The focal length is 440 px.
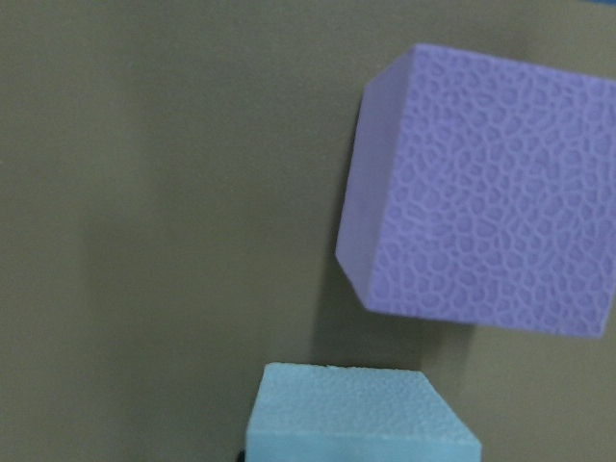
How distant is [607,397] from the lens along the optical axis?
0.18m

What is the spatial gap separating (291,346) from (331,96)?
93 millimetres

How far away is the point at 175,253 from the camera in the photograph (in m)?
0.16

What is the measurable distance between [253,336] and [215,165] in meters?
0.07

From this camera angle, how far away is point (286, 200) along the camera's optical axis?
0.520 ft

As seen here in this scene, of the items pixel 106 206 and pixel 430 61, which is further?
pixel 106 206

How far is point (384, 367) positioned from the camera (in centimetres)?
17.4

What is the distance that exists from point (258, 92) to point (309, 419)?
104 millimetres

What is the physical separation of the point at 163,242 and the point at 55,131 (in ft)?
0.17

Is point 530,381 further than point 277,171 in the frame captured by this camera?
Yes

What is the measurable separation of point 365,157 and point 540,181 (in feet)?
0.16

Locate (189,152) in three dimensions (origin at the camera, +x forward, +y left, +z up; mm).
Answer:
(153, 41, 27)

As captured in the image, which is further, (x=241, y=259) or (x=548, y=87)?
(x=241, y=259)

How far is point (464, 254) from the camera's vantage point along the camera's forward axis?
0.10 meters

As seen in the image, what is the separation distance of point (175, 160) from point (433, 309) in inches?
3.91

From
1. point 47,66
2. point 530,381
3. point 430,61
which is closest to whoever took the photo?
point 430,61

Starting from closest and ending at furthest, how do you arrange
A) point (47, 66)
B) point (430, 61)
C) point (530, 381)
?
point (430, 61) < point (47, 66) < point (530, 381)

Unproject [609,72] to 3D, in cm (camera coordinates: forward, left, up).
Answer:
(15.8, -10.8, 5.6)

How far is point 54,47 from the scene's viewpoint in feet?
0.47

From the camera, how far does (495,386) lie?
17.9 cm

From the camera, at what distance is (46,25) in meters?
0.14

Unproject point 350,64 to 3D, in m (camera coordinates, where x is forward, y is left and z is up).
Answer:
(0.152, -0.015, 0.056)

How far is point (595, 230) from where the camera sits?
0.10 metres
